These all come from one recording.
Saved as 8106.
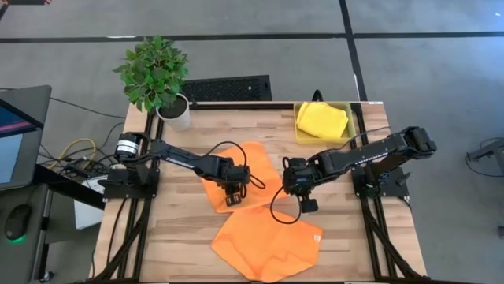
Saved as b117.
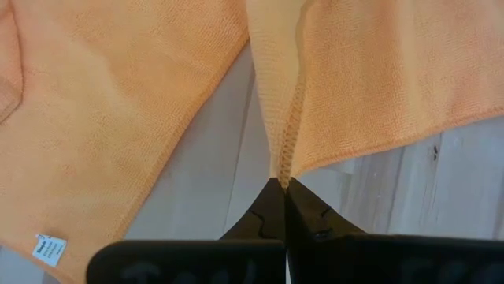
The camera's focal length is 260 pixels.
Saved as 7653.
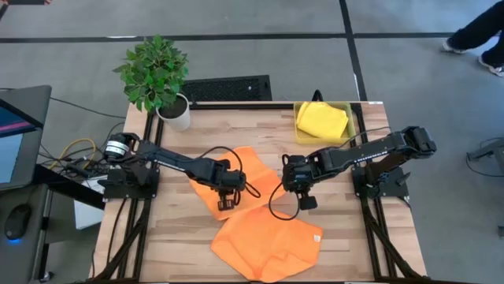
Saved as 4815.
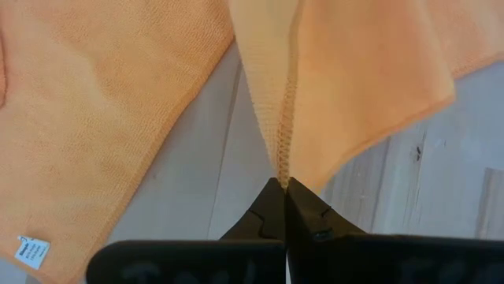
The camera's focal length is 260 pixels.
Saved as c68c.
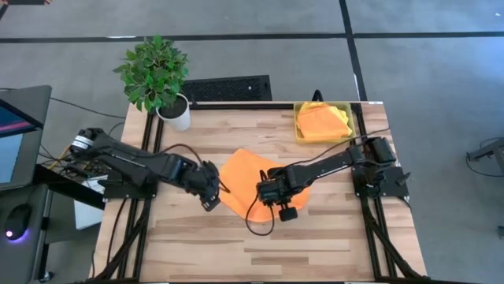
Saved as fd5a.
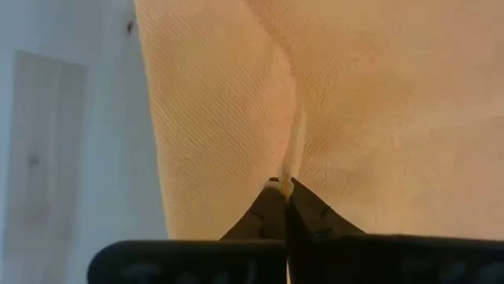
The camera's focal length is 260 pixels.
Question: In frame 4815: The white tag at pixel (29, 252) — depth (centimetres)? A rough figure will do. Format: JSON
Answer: {"answer_cm": 20}

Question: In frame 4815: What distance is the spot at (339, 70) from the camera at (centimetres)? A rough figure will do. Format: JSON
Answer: {"answer_cm": 17}

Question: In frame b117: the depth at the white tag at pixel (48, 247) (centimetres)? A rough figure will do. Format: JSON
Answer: {"answer_cm": 20}

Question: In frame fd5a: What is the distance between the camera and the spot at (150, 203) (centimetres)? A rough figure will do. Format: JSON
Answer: {"answer_cm": 15}

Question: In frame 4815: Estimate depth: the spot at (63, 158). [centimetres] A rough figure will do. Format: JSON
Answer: {"answer_cm": 20}

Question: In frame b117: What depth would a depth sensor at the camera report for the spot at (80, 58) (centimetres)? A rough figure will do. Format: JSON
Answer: {"answer_cm": 20}

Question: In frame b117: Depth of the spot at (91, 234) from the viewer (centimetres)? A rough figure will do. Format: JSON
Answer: {"answer_cm": 20}

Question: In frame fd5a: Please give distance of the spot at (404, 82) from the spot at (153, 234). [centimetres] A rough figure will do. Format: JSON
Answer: {"answer_cm": 17}

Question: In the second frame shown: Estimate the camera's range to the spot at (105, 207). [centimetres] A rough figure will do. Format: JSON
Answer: {"answer_cm": 20}

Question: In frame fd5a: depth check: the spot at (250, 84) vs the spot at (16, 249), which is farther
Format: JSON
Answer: {"answer": "spot at (16, 249)"}

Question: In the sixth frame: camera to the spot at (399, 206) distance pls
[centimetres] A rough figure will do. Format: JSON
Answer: {"answer_cm": 15}

